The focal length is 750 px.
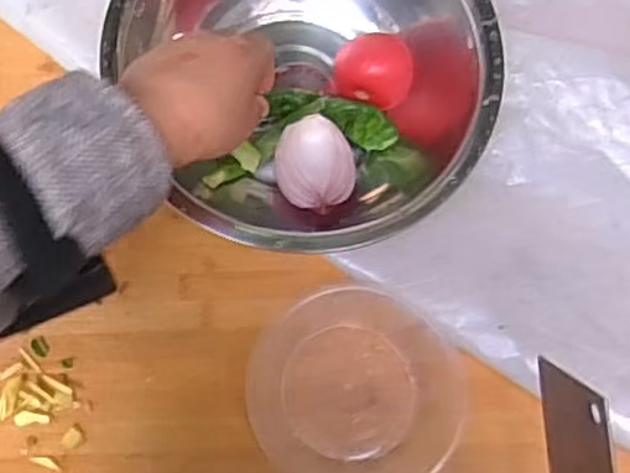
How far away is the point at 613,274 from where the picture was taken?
59.6 centimetres

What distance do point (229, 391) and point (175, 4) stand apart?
0.946 ft

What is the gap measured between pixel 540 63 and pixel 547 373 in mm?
299

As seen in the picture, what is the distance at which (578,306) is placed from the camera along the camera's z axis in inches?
23.07

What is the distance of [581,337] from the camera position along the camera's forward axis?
571 millimetres

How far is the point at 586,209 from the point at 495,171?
0.076 meters

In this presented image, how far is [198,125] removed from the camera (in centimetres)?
38.1

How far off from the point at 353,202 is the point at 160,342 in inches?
7.24

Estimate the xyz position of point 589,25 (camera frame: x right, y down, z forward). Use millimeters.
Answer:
(237, -183, 670)

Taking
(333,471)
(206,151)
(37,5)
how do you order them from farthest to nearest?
(37,5) → (333,471) → (206,151)

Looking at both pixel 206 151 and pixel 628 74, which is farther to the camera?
pixel 628 74

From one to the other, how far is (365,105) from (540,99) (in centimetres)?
15.1

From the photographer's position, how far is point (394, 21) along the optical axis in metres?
0.572

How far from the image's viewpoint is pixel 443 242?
593 millimetres

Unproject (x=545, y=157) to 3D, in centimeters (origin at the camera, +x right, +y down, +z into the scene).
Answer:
(18.5, -6.4, 62.7)

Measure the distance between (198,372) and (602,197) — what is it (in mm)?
346

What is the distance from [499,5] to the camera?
0.653m

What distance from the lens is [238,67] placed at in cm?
41.2

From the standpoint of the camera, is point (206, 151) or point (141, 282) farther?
point (141, 282)

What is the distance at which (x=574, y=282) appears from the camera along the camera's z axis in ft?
1.947

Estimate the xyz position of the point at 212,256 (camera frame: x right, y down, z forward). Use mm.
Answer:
(-81, 16, 586)

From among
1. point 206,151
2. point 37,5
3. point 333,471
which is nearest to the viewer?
point 206,151

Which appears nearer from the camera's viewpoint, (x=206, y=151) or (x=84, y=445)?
(x=206, y=151)
